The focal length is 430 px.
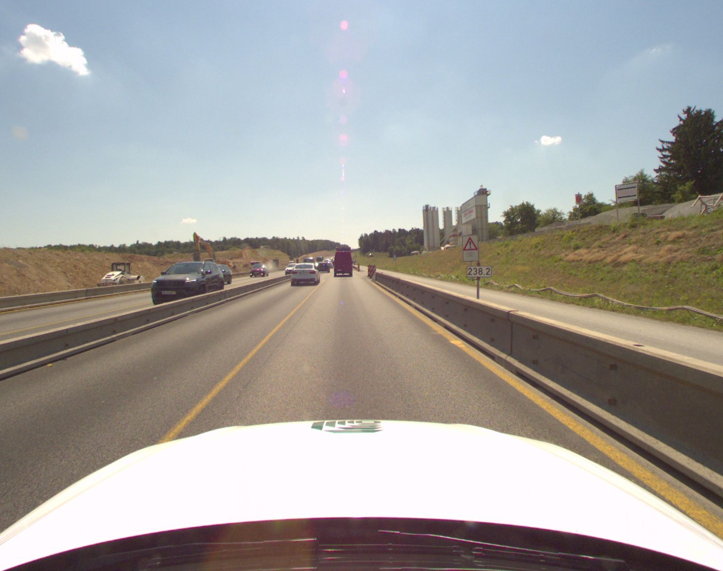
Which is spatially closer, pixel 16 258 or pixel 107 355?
pixel 107 355

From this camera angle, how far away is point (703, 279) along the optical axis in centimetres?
1555

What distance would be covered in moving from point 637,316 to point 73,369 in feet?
42.5

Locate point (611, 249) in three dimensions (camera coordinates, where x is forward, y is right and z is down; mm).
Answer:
(24278, 13739, -2031)

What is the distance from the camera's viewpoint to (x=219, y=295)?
15882 mm

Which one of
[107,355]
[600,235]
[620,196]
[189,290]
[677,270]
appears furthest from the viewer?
[620,196]

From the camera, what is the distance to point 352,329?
9704mm

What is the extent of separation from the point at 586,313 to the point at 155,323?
11.5 meters

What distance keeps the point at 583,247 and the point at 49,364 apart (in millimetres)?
28402

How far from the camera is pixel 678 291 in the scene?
15363 mm

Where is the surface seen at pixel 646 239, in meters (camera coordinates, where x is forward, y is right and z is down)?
(22.80, 14.71, -2.39)

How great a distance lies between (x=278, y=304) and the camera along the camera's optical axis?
51.4 feet

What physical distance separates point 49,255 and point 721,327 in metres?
72.6

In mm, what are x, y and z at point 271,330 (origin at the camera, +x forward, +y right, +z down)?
(9557, -2059, 978)

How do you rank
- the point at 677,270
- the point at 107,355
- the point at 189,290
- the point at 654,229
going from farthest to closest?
the point at 654,229 > the point at 677,270 > the point at 189,290 > the point at 107,355

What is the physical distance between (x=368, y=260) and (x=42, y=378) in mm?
38115

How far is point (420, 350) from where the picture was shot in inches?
293

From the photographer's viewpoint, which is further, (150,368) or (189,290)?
(189,290)

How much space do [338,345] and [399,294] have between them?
1021 cm

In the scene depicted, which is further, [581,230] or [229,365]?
[581,230]

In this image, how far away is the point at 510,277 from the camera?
3007cm

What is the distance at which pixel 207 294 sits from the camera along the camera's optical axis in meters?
14.4

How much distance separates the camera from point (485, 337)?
24.3ft
